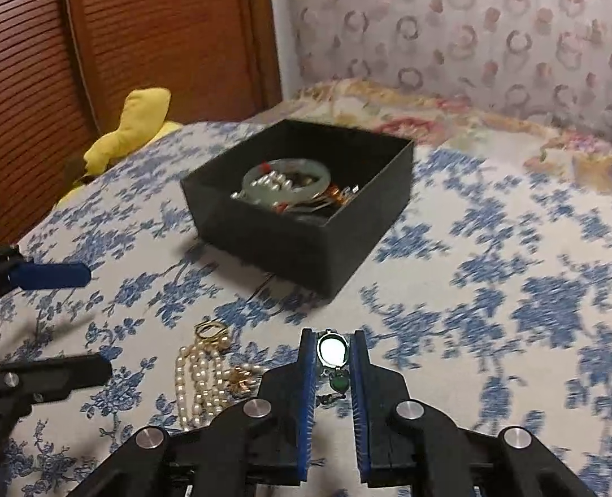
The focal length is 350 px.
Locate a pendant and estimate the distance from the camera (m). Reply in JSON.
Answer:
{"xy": [331, 349], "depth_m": 0.113}

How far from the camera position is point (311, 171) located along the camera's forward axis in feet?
0.993

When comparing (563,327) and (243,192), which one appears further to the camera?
(243,192)

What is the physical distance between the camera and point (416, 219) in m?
0.265

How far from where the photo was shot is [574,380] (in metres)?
0.140

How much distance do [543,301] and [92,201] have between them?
468 mm

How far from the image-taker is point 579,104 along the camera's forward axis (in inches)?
54.37

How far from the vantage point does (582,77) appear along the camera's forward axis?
4.201 ft

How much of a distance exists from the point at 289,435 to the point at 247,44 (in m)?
1.442

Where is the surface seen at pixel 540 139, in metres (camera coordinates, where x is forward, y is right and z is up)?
(0.981, 0.817, 0.393)

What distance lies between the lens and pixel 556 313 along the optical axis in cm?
17.6

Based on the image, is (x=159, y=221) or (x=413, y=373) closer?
(x=413, y=373)

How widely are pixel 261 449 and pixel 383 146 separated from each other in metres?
0.243

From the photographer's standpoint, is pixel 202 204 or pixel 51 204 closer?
pixel 202 204

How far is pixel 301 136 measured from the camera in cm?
30.6

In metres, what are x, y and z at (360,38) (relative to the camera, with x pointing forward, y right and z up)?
(1.854, 0.311, 1.306)

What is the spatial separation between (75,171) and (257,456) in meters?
0.699

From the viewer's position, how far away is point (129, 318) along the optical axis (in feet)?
0.721
